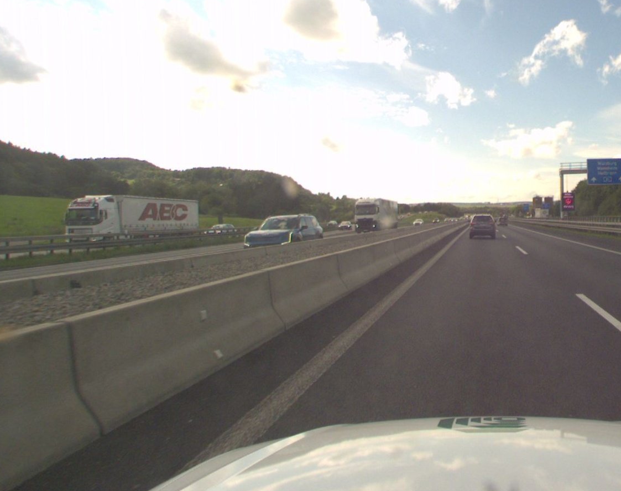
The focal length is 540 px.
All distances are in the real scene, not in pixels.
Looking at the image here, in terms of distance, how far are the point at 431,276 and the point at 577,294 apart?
455 cm

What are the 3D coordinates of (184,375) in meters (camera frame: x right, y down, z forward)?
(-1.03, 1.15, 5.50)

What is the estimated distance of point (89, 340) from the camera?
4.63 m

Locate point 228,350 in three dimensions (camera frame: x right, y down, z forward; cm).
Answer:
(-75, 108, 620)

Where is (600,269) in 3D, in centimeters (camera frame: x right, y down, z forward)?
(806, 74, 1363)

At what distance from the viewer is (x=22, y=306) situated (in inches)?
260

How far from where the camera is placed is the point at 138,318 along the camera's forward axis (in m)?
5.18

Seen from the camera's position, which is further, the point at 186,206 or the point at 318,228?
the point at 186,206

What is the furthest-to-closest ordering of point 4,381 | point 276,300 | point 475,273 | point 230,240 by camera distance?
point 230,240
point 475,273
point 276,300
point 4,381

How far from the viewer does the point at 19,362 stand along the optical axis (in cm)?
405

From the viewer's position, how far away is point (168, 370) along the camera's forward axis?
5.37 m

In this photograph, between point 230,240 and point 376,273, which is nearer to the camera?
point 376,273

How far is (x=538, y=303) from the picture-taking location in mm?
8707

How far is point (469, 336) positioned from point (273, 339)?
2.43 m

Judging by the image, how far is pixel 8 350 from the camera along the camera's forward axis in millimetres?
3995

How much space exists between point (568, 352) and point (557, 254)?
52.3ft

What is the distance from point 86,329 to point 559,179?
237ft

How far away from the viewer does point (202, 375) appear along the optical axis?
5732 mm

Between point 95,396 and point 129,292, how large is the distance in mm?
2866

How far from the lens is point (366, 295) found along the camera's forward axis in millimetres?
10713

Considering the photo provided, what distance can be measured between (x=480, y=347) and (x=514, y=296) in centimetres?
416

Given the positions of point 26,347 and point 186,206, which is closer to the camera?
point 26,347

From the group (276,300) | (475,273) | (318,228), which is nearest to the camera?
(276,300)
